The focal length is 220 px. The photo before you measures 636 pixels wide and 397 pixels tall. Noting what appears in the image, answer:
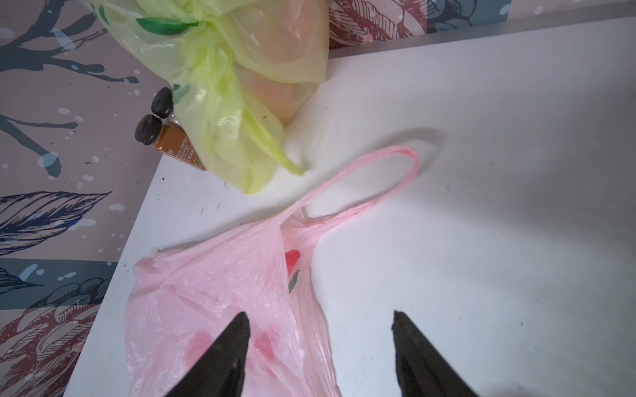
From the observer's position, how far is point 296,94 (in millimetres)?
319

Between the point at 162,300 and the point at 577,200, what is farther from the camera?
the point at 162,300

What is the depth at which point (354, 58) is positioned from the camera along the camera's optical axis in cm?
32.8

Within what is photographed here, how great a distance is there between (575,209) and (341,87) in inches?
10.84

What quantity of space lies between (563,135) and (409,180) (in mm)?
131

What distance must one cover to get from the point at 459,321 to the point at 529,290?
0.058m

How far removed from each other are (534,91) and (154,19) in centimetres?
34.9

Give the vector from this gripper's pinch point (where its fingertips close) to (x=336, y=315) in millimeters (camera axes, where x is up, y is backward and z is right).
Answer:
(-69, -145, 18)

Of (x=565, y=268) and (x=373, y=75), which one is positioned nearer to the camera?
(x=565, y=268)

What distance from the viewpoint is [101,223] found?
0.480m

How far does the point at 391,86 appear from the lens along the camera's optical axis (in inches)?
11.32

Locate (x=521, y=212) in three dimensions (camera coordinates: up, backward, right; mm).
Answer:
(-13, -195, 177)

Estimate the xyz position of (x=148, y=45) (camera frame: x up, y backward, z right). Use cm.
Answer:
(12.3, -19.4, -14.8)

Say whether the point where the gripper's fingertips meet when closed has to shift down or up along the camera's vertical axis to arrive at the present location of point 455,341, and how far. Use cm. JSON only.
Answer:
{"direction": "down", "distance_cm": 6.6}

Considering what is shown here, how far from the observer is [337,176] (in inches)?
11.14

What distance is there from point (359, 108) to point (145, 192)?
54.1cm

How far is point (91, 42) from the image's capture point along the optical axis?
1.392ft

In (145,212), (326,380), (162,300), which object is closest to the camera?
(326,380)

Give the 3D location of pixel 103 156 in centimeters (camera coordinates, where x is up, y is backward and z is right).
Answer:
(7.8, -46.4, -45.1)

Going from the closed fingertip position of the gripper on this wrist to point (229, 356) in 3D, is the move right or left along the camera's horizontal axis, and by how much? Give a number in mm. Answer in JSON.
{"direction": "left", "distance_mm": 33}

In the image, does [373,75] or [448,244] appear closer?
[448,244]

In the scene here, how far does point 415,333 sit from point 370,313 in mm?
164

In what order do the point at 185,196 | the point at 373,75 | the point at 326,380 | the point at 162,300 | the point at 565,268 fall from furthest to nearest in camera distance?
the point at 185,196 → the point at 162,300 → the point at 373,75 → the point at 326,380 → the point at 565,268

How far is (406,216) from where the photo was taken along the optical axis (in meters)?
0.236

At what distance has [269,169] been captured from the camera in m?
0.316

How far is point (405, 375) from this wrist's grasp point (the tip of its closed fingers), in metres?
0.035

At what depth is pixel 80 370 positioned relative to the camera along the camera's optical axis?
1.354 feet
